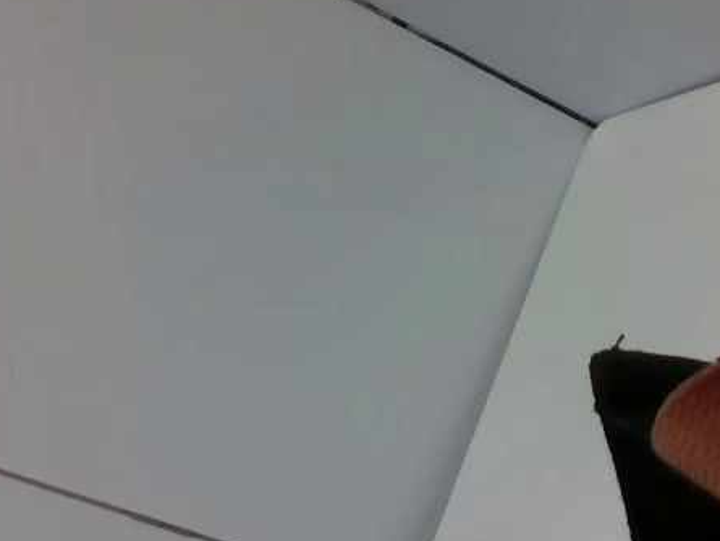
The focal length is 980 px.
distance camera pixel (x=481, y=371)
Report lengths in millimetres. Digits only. 778
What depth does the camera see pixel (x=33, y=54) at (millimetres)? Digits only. 705
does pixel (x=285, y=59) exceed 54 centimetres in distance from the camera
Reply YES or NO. YES
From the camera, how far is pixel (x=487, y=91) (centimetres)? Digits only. 78.2
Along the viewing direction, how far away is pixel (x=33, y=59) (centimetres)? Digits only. 70.5
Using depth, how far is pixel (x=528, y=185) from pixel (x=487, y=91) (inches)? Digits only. 3.2
